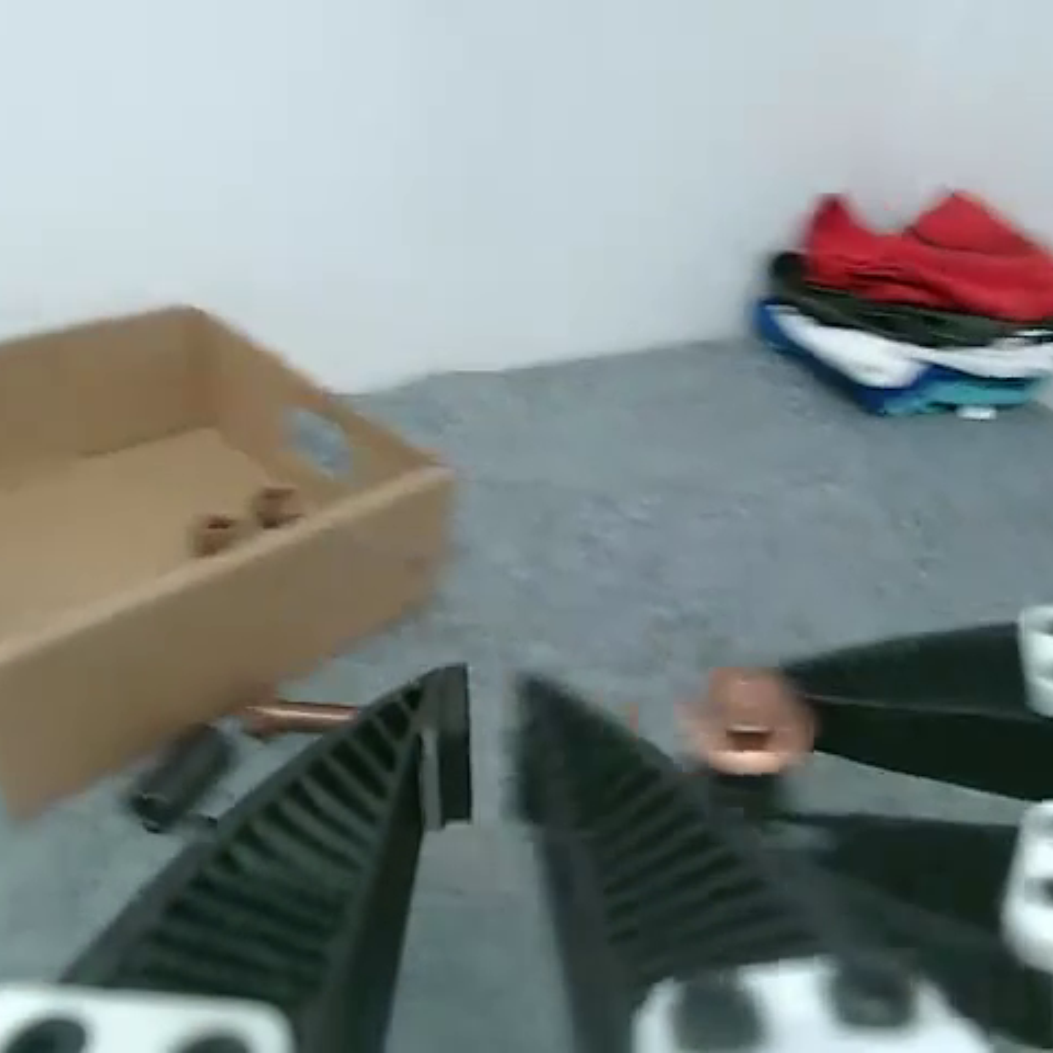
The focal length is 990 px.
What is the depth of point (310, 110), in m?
0.49
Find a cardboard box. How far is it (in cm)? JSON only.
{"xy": [23, 483], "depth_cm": 45.6}
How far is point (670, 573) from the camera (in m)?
0.47
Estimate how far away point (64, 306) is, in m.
0.47
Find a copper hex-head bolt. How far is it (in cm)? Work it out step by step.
Position in the image: (749, 725)
Opposite edges: (749, 670), (749, 773)
Apparent span = 773 − 670 = 103 px
True span ≈ 1.8 cm
Depth = focal length × true span / apparent span = 990 × 1.8 / 103 = 17.3 cm
